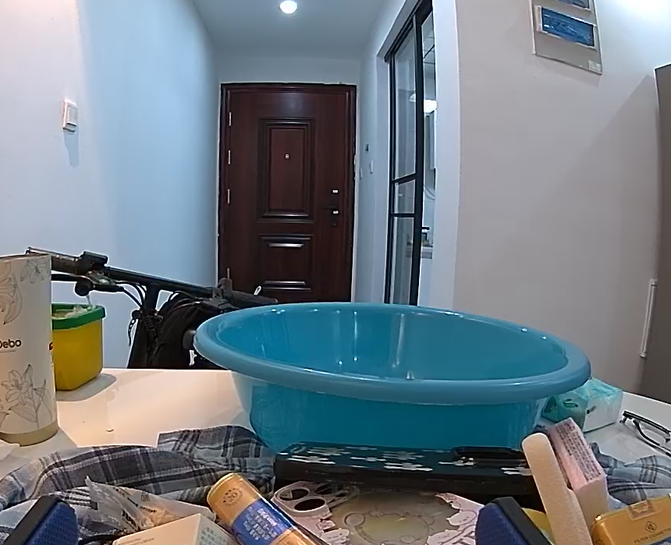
Operator: Which has the larger depth value, the point at (78, 404) or the point at (520, 83)?
Robot: point at (520, 83)
Operator: Which is closer to the camera if you compare the point at (432, 139) and the point at (287, 132)?
Robot: point at (432, 139)
Operator: From the viewpoint of this shot, is the point at (487, 187) under 3 m away?
Robot: yep
Operator: Estimate the camera's range to the point at (356, 158). Answer in m. Leave out the unit.
Robot: 4.08
Operator: How far does the camera sit from the point at (598, 370), in m? Leave out the unit.
Robot: 1.69
